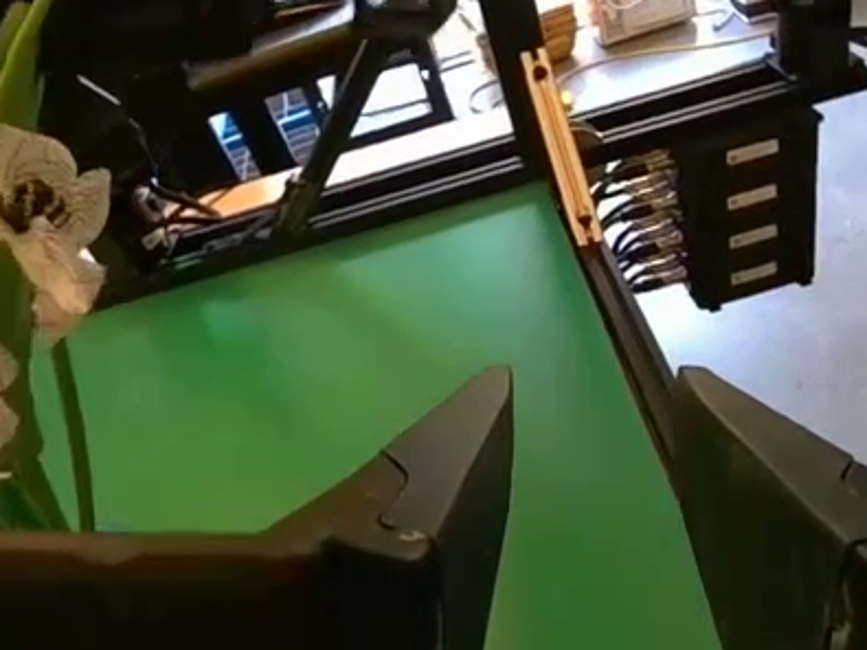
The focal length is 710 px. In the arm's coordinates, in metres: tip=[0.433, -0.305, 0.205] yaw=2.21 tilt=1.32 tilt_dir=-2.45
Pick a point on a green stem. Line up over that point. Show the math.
Green stem: pixel (20, 47)
Going straight down, the gripper lands: below the picture
Gap right in the picture: about -0.112 m
Gap up in the picture: about 0.079 m
Picture right, in the arm's axes = (cos(yaw), sin(yaw)) = (cos(2.21), sin(2.21)) = (-0.597, 0.803)
Picture up, in the arm's axes = (-sin(yaw), cos(yaw)) = (-0.803, -0.597)
Move = gap right * picture right + gap up * picture up = -0.112 * (-0.597, 0.803) + 0.079 * (-0.803, -0.597) = (0.003, -0.137) m
Goal = tip + move = (0.433, -0.305) + (0.003, -0.137) = (0.436, -0.442) m
Distance to move = sqrt(0.003^2 + (-0.137)^2) = 0.137 m
Lined up before moving (within 0.02 m)? 0.137 >= 0.02, so no
